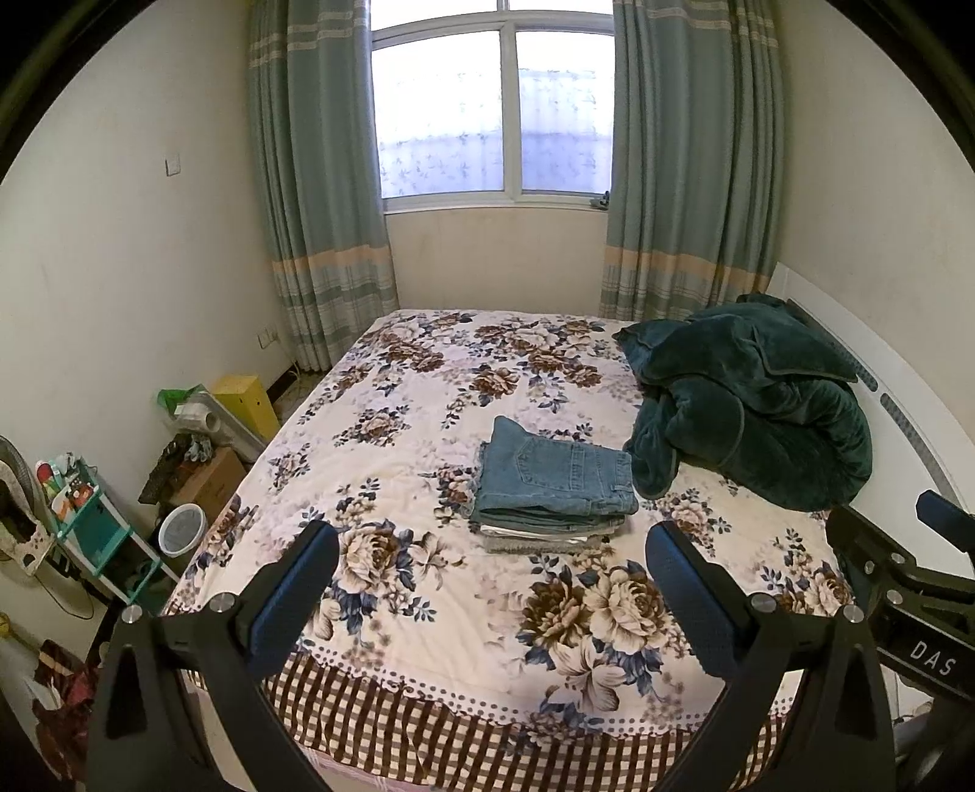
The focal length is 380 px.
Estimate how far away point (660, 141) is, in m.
1.17
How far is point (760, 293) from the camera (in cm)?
134.4
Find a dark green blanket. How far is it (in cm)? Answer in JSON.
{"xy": [746, 388], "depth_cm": 80.5}
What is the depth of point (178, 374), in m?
1.34
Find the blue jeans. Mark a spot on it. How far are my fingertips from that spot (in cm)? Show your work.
Where the fingertips would meet: pixel (485, 513), depth ≈ 13.1 cm
Blue jeans: pixel (543, 485), depth ≈ 70.0 cm
Ahead = object depth - fingertip depth = 70.0 - 13.1 = 56.9 cm
Right of the fingertips ≈ 10.8 cm
Down from the fingertips ≈ 9.8 cm
Distance = sqrt(ahead^2 + right^2 + down^2) = sqrt(56.9^2 + 10.8^2 + 9.8^2) = 58.7 cm
